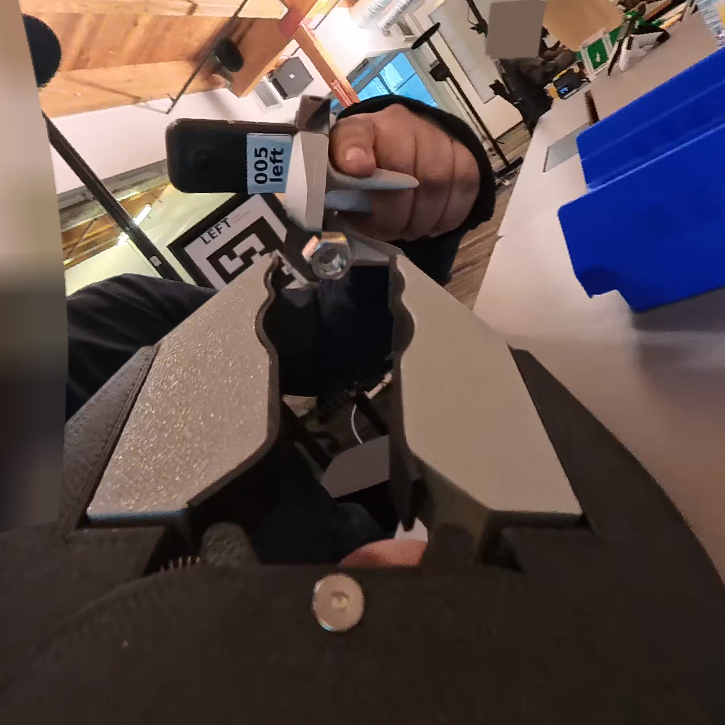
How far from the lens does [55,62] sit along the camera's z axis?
43.81 inches

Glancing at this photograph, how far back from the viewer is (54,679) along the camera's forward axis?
4.7cm

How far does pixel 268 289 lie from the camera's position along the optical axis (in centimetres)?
11.0

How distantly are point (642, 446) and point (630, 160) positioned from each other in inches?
12.82

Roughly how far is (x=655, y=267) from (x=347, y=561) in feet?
0.886

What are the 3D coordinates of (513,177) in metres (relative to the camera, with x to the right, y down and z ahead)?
(1.658, -2.113, 4.751)

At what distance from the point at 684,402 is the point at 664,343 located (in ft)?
0.186

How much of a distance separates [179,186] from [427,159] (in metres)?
0.155

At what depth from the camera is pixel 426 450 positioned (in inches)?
2.96

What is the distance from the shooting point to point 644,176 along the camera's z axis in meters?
0.259

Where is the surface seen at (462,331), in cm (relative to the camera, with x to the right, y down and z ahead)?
(2.2, -0.8, 10.0)

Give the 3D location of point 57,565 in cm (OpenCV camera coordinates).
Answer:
(-3.9, 2.5, 5.8)

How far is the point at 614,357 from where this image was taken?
312 mm

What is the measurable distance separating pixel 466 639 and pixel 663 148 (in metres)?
0.507

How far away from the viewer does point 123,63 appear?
3.756m

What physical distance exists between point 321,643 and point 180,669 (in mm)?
14

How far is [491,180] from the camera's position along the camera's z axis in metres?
0.269

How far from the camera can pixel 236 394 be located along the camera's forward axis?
0.270 ft
